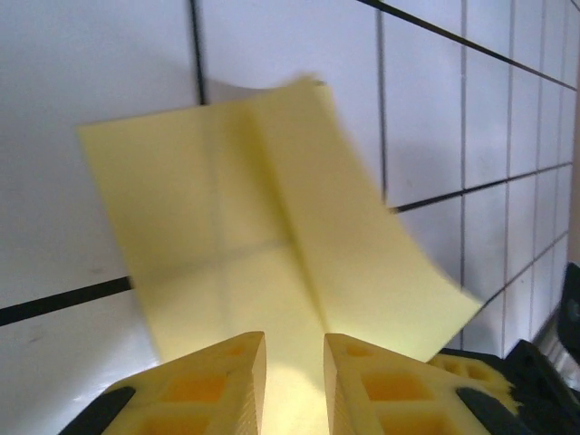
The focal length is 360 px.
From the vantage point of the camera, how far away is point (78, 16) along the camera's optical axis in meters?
0.086

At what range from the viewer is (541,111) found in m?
0.381

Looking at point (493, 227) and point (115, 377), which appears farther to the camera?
point (493, 227)

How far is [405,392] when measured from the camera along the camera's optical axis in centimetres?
7.2

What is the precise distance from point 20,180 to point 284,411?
122 millimetres

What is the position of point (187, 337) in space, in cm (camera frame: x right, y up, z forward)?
(-3.2, -3.7, 11.2)

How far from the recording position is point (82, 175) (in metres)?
0.089

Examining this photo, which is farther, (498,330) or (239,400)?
(498,330)

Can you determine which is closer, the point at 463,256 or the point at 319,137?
the point at 319,137

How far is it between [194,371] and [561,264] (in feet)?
2.002

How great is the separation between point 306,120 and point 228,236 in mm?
56

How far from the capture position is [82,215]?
89 millimetres

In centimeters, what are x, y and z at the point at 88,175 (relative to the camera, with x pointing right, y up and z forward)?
(-5.0, 1.1, 9.0)

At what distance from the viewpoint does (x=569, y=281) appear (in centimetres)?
16.0

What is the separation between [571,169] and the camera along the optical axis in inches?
21.58

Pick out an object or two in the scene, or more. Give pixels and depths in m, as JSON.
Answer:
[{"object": "paper", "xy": [272, 236], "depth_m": 0.133}]

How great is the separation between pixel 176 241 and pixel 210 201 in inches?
0.66

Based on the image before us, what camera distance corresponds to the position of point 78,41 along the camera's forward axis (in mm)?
86
